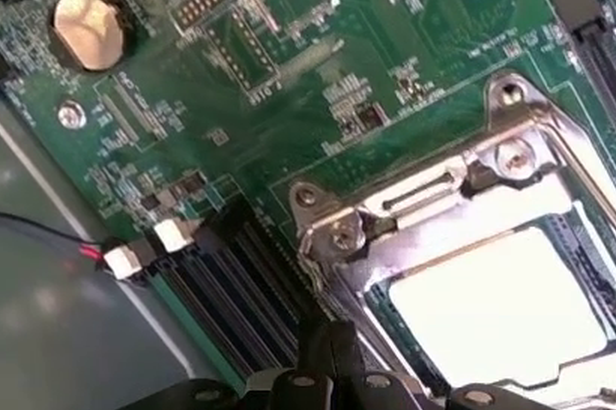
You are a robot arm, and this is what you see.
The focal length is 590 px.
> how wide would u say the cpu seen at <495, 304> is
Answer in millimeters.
Probably around 42 millimeters.
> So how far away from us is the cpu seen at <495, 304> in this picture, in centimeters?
Maybe 14.6 centimeters.
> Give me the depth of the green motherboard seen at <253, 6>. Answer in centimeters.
About 14.0 centimeters from the camera.
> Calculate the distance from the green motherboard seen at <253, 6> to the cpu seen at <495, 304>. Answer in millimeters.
Just about 93 millimeters.
